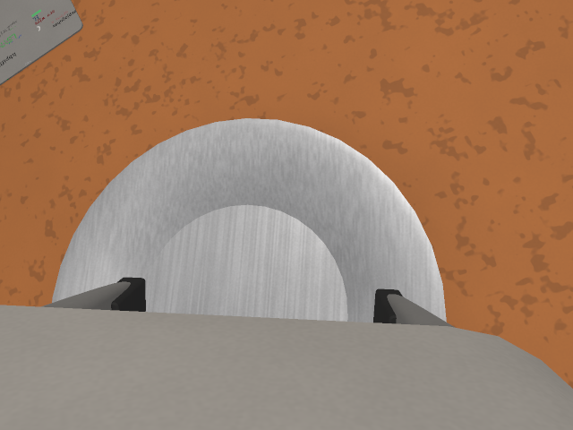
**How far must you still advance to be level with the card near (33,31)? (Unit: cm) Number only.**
11.5

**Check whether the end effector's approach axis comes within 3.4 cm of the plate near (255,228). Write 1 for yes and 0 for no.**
1

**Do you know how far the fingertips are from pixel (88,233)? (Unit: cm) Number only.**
9.0

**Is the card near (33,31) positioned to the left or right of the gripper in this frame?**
left

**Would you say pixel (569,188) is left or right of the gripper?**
right

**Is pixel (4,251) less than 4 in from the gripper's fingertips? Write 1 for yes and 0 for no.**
0

